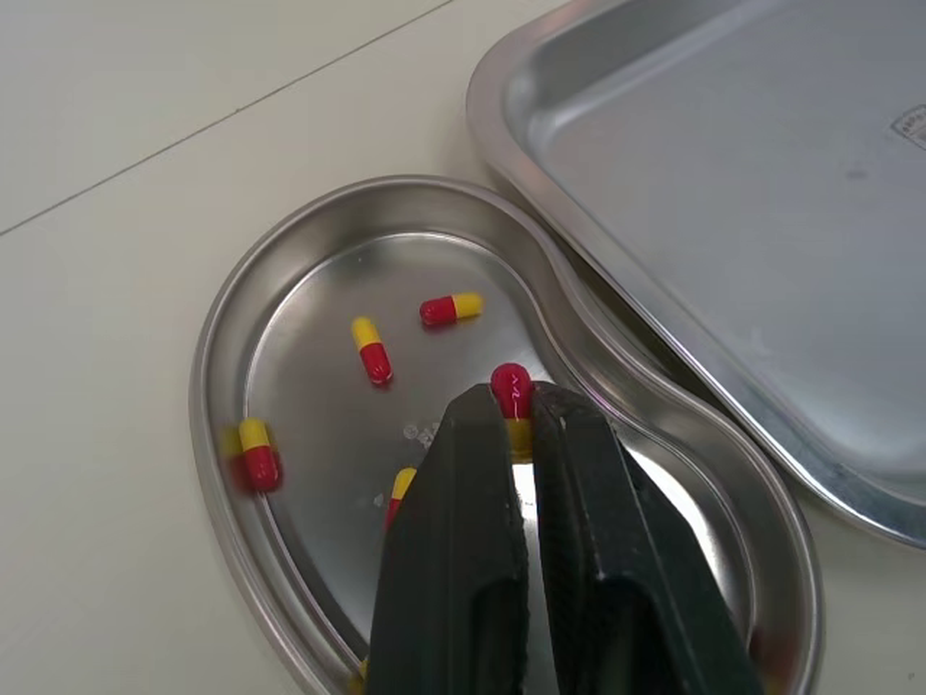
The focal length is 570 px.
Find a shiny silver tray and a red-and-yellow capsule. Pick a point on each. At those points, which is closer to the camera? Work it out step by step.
Shiny silver tray: pixel (384, 245), depth ≈ 19.1 cm
Red-and-yellow capsule: pixel (262, 462), depth ≈ 15.5 cm
Comparison: 15.5 < 19.1
Closer to the camera: red-and-yellow capsule
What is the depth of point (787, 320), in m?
0.183
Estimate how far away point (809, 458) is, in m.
0.137
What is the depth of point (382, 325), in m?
0.180
